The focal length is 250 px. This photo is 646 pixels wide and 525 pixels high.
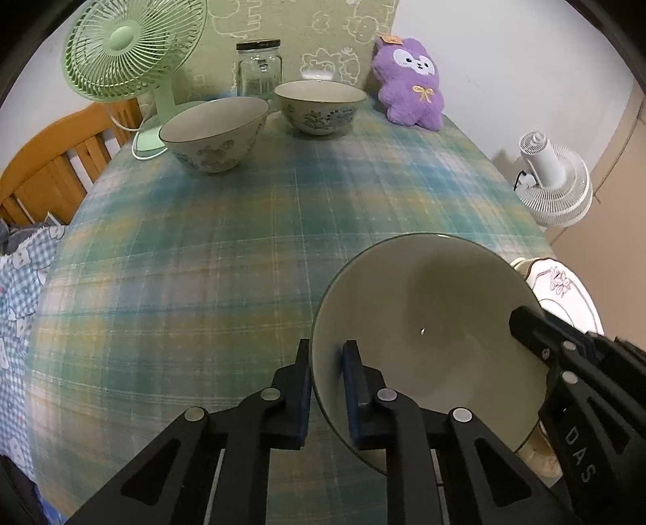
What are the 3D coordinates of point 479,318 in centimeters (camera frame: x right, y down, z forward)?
(9.5, 2.3, 13.1)

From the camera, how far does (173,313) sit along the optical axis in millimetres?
164

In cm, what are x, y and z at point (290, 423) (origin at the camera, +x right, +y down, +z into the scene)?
(-1.1, 4.3, 6.6)

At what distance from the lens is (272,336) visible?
0.542 feet

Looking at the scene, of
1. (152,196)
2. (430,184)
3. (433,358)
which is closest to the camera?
(433,358)

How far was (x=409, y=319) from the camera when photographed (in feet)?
0.470

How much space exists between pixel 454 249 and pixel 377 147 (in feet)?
0.809

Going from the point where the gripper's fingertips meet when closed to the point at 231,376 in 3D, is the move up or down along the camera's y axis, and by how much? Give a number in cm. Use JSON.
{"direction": "down", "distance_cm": 2.8}

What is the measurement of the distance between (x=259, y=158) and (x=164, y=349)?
23.6 centimetres

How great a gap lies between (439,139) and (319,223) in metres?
0.319

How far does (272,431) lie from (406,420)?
40mm

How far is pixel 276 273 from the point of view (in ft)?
0.624

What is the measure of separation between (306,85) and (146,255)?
1.042 feet

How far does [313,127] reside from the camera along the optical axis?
0.267 m

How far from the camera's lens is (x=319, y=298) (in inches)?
7.22

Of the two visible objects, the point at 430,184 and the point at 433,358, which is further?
the point at 430,184

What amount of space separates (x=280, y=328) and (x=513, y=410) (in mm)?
160

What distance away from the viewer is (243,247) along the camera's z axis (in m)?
0.200

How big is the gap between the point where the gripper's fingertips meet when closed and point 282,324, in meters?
0.050

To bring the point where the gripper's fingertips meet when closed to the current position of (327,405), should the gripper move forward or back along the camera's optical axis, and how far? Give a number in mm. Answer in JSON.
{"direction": "back", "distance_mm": 41}

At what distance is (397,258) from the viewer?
133 millimetres

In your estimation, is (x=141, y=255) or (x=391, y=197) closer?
(x=141, y=255)

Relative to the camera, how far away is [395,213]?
23.8cm

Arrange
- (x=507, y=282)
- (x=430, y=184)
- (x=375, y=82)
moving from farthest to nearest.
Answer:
(x=375, y=82), (x=430, y=184), (x=507, y=282)

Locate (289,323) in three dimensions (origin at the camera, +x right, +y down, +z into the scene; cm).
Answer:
(-2.5, 2.9, 17.2)

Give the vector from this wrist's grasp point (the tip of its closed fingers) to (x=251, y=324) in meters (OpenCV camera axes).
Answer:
(-0.052, -0.005, 0.037)

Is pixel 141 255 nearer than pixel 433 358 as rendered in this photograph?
No
